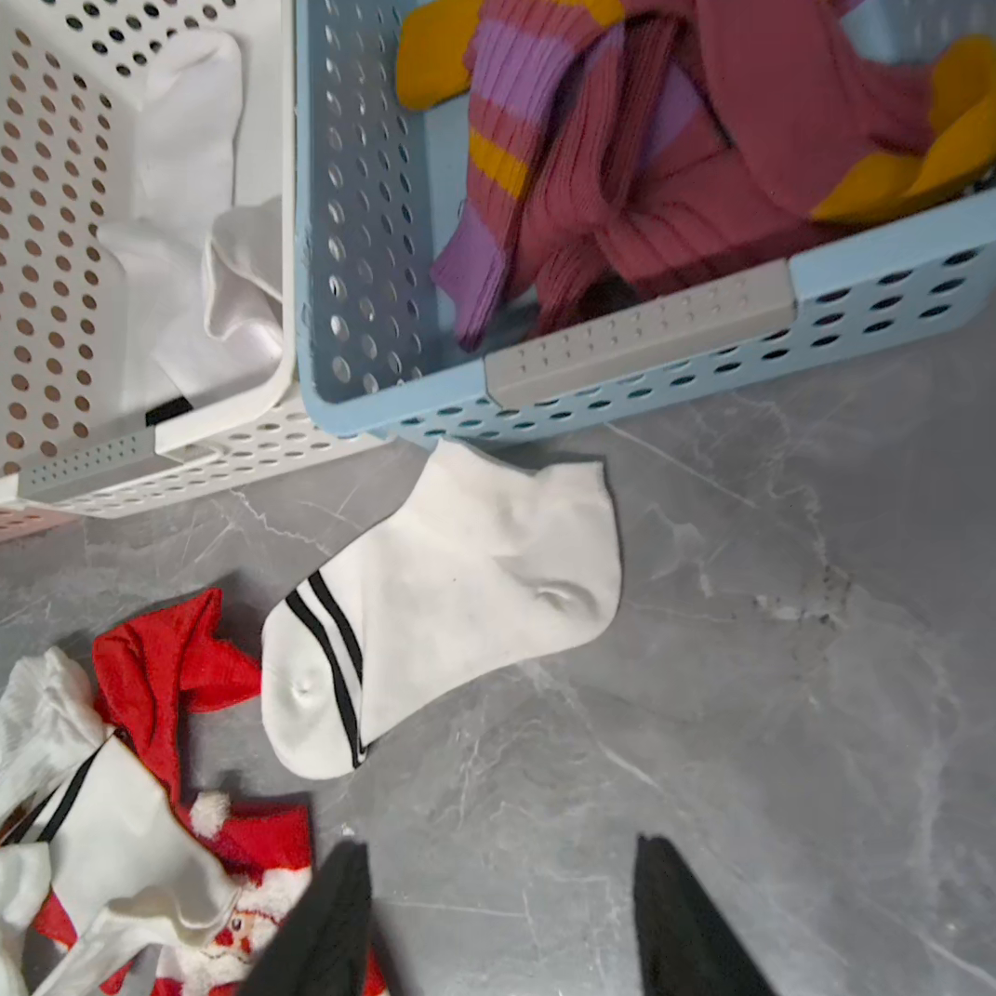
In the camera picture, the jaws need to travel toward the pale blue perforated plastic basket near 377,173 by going up.
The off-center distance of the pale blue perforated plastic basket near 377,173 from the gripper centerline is 5 cm to the left.
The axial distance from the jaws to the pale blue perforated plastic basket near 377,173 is 23 cm.
